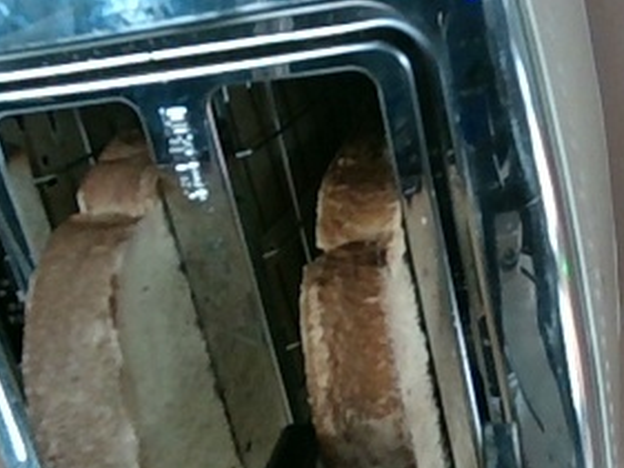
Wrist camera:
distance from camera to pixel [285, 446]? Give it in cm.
Depth: 15.8 centimeters.
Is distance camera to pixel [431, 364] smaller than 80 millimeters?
No.
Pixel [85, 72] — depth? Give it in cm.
I'd estimate 18.4 centimeters.
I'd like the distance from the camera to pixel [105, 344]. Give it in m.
Estimated at 0.164 meters.
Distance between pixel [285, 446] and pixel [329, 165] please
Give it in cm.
My estimate is 6.2 centimeters.
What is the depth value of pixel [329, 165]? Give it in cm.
I'd say 19.0 centimeters.
